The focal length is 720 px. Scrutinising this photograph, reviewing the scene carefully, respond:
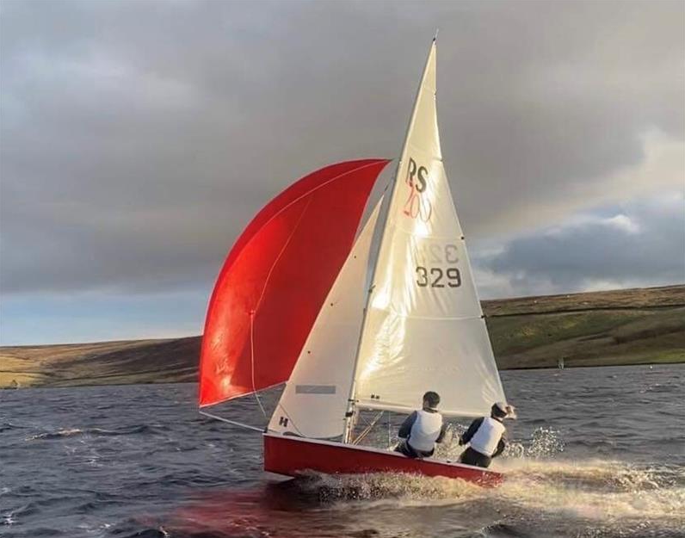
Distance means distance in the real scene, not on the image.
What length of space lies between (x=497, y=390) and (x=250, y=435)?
815 inches

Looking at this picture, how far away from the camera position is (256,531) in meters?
16.6

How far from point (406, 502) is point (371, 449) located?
1.65 meters

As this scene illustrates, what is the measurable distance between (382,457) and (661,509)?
6724mm

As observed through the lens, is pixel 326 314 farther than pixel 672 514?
Yes

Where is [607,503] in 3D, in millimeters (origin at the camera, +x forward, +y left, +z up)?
(17941, -6660, -5893)

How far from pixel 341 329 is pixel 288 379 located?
202 cm

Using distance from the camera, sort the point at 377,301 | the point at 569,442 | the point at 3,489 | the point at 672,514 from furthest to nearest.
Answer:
the point at 569,442, the point at 3,489, the point at 377,301, the point at 672,514

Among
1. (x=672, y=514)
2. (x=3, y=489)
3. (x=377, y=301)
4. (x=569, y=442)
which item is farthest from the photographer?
(x=569, y=442)

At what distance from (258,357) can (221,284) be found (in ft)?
7.41

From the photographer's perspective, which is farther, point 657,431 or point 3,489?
point 657,431

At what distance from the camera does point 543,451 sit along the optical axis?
91.3ft

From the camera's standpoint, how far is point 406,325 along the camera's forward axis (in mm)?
19892

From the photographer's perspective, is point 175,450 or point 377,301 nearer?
point 377,301

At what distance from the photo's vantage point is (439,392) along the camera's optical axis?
65.3 ft

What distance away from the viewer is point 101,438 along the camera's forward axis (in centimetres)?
3876

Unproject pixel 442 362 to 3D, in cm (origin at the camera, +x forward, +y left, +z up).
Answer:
(2003, -281, -263)

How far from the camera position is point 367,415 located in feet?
177

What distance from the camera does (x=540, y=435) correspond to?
1308 inches

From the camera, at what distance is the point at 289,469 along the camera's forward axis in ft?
61.5

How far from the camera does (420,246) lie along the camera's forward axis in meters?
20.3

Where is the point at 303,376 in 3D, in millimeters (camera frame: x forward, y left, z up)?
(19658, 1076, -2957)

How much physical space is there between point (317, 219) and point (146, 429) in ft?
89.8
